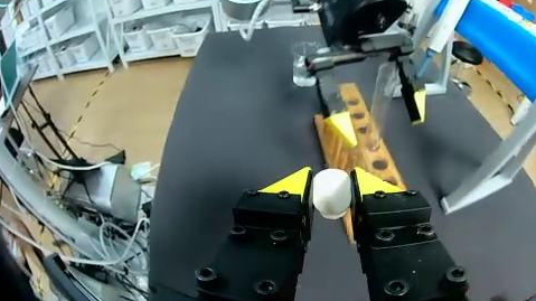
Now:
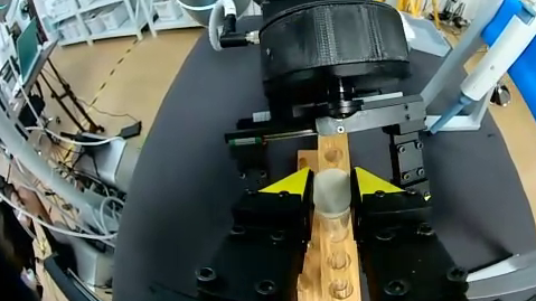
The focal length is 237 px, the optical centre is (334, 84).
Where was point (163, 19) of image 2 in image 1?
[134, 50]
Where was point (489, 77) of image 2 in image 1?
[443, 34]
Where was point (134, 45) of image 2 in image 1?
[107, 77]
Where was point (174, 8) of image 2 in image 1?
[144, 38]
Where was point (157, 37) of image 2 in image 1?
[129, 68]
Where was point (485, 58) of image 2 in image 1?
[438, 23]
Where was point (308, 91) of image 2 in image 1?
[366, 16]
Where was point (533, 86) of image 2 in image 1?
[471, 33]
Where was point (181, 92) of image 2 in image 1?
[196, 90]
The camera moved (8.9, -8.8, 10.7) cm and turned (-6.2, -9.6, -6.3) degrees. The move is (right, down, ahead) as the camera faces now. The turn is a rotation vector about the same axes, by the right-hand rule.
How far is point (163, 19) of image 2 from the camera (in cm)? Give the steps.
Match in image 1: (134, 50)
Lens distortion: too large to triangulate
Depth by eye: about 186.7 cm
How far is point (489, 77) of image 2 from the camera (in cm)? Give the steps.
Match in image 1: (443, 34)
Lens distortion: too large to triangulate
Depth by eye: about 20.1 cm
